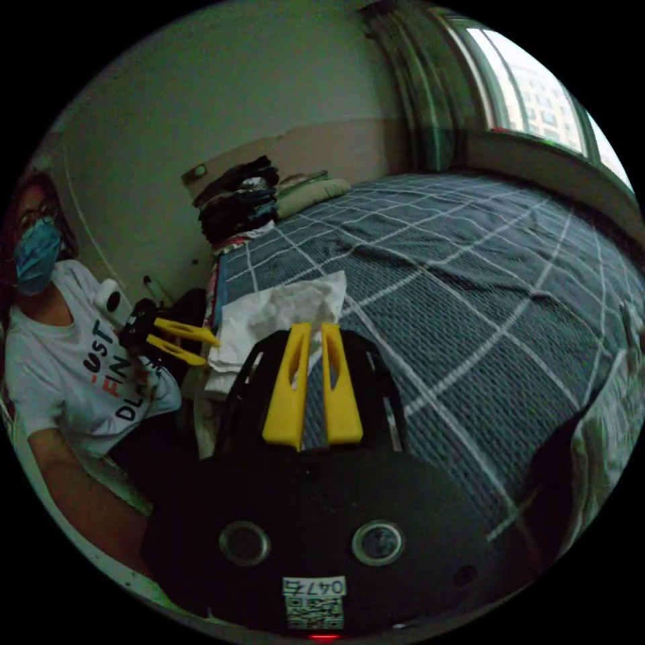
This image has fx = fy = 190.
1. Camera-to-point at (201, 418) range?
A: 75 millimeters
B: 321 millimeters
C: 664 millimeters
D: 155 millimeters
B
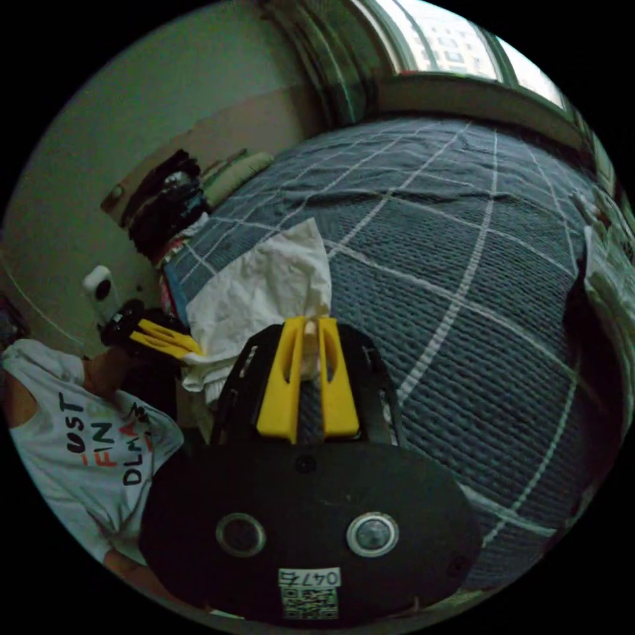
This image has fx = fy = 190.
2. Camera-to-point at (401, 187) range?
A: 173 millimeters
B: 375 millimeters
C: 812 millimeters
B
